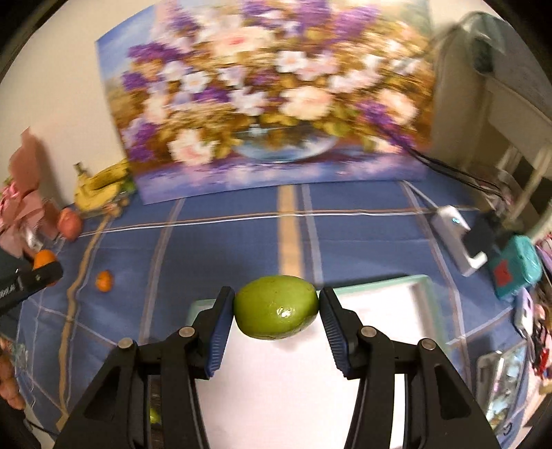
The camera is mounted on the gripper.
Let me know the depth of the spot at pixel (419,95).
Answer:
9.2 in, roughly.
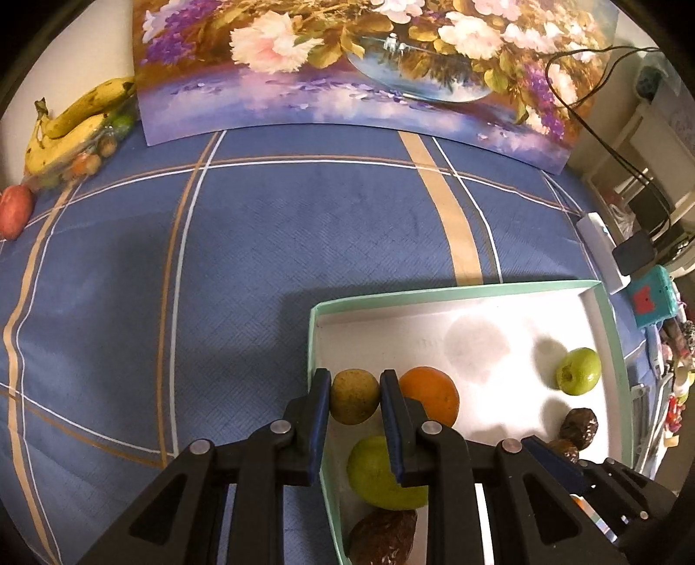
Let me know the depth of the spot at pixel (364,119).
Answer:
9.2 in, roughly.
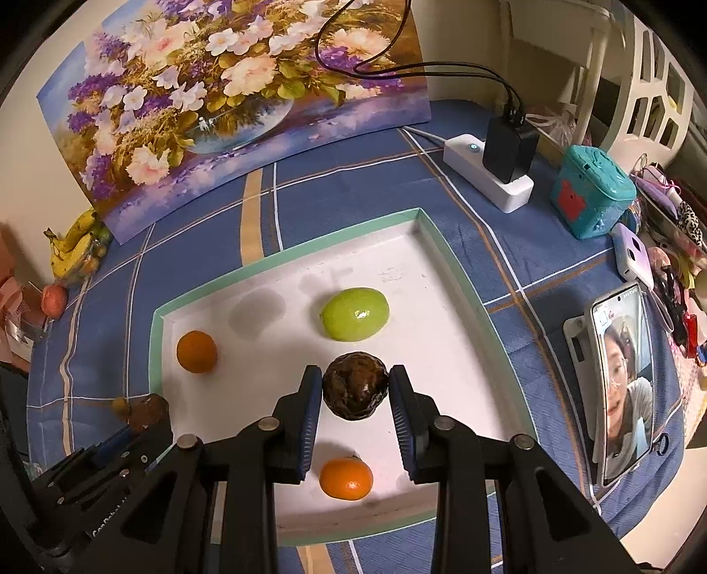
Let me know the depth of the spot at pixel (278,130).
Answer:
12.4 in, roughly.
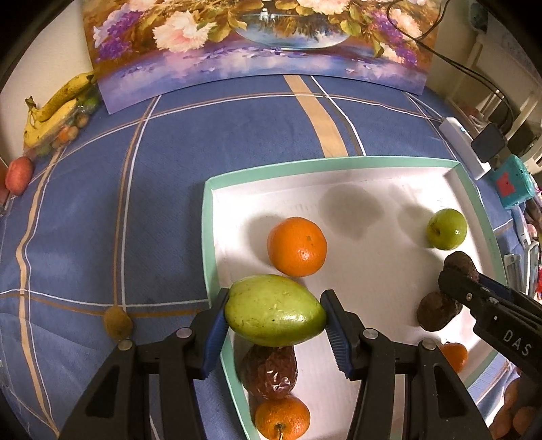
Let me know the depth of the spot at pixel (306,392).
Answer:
4.5 in, roughly.
